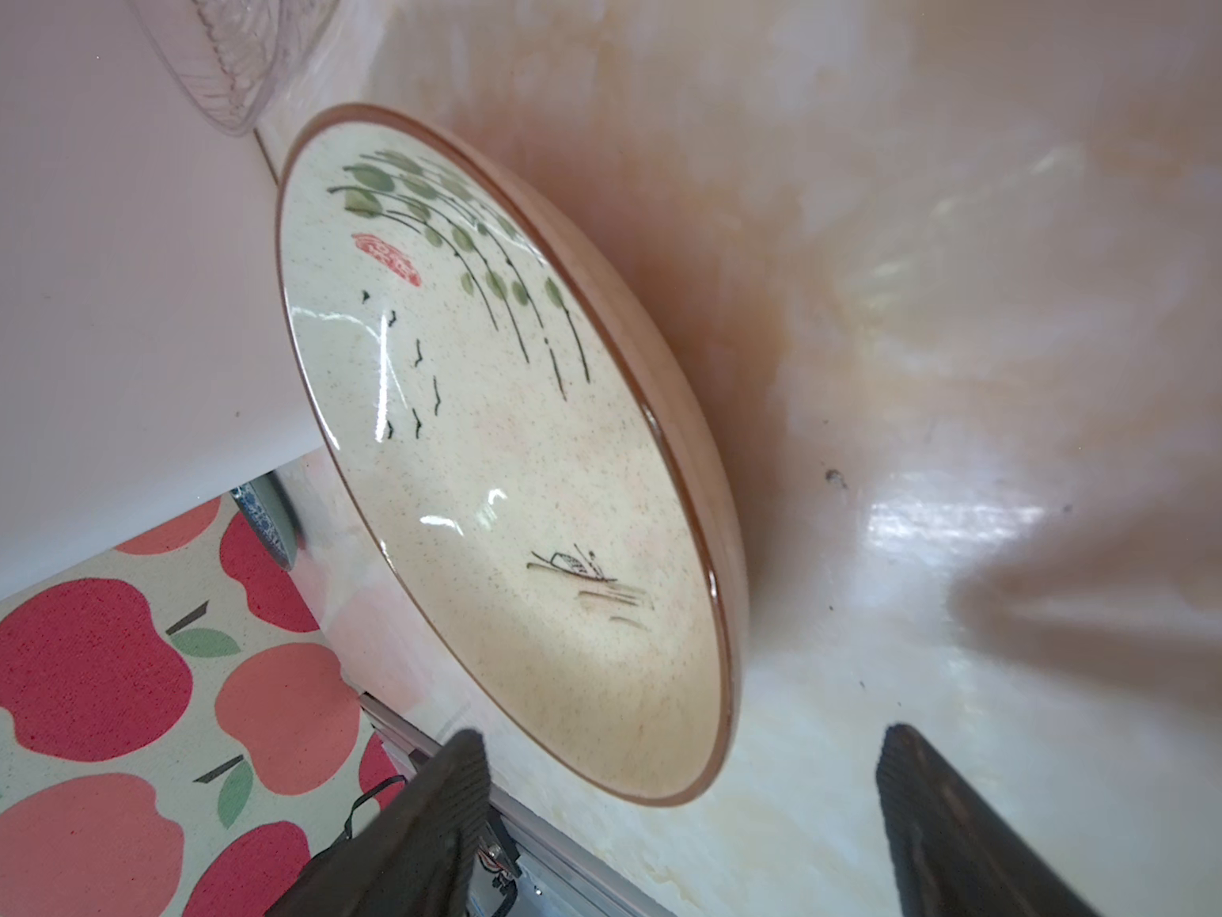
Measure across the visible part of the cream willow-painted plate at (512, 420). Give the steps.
Real size ≈ 14.9 cm
Edges: (332, 110), (711, 780)
Size in pixels = sqrt((711 - 332)^2 + (780 - 110)^2) = 770 px
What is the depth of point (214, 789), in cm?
63.5
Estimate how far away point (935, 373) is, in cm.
8.5
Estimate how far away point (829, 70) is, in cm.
7.6
